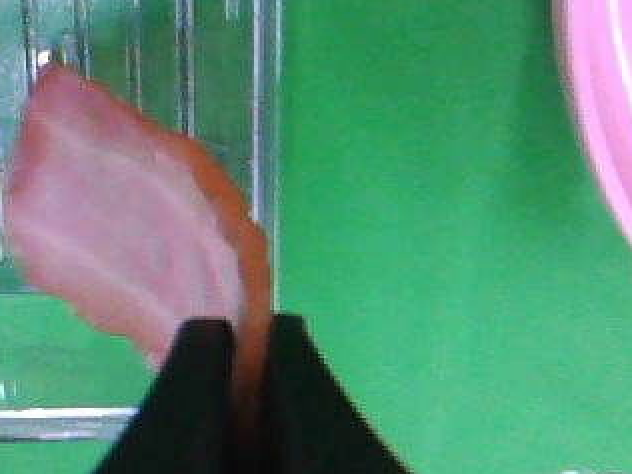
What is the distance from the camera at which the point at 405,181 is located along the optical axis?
0.750ft

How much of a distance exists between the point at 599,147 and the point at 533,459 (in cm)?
10.1

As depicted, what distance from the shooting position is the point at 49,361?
0.21 metres

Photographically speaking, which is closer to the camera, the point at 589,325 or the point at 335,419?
the point at 335,419

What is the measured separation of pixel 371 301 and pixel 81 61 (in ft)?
0.29

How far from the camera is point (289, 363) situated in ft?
0.34

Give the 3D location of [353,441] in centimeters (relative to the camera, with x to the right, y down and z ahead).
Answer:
(0.3, 1.8, 9.1)

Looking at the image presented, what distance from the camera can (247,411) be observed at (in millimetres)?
106

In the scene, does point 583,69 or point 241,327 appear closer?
point 241,327

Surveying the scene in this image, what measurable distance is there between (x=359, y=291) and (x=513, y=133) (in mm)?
51

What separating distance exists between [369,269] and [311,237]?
0.64 inches

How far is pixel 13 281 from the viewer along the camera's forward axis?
227 millimetres

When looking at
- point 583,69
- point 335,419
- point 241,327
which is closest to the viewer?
point 335,419

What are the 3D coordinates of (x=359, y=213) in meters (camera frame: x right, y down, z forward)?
(0.010, -0.006, 0.230)

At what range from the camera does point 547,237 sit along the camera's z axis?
238 mm

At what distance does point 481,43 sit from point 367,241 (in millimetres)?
52

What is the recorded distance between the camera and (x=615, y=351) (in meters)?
0.25

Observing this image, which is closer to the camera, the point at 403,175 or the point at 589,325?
the point at 403,175

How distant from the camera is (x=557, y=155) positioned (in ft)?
0.75

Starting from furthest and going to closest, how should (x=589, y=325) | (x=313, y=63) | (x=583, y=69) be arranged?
(x=589, y=325)
(x=313, y=63)
(x=583, y=69)

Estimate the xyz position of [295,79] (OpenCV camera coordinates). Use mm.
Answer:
(-4, -35, 216)

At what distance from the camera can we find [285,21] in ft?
0.69

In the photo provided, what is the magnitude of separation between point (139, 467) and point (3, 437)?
0.364 ft
